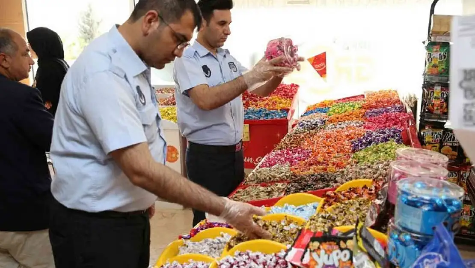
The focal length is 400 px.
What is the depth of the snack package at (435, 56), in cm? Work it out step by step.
Edges: (437, 41), (437, 75)
Real size ≈ 25.4 cm
Apparent size = 75 - 41 = 34 px
Depth = focal length · real size / apparent size = 400 · 25.4 / 34 = 298.8 cm
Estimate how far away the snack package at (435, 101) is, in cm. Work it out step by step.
Edges: (436, 83), (436, 114)
Real size ≈ 24.3 cm
Apparent size = 114 - 83 = 31 px
Depth = focal length · real size / apparent size = 400 · 24.3 / 31 = 313.5 cm
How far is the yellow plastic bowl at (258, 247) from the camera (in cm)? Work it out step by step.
Edges: (224, 250), (286, 246)
Real size ≈ 25.1 cm
Apparent size = √((286 - 224)² + (250 - 246)²) = 62 px
Depth = focal length · real size / apparent size = 400 · 25.1 / 62 = 161.9 cm
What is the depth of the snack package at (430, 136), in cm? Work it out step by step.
Edges: (418, 134), (441, 140)
Real size ≈ 19.3 cm
Apparent size = √((441 - 418)² + (140 - 134)²) = 24 px
Depth = focal length · real size / apparent size = 400 · 19.3 / 24 = 321.7 cm
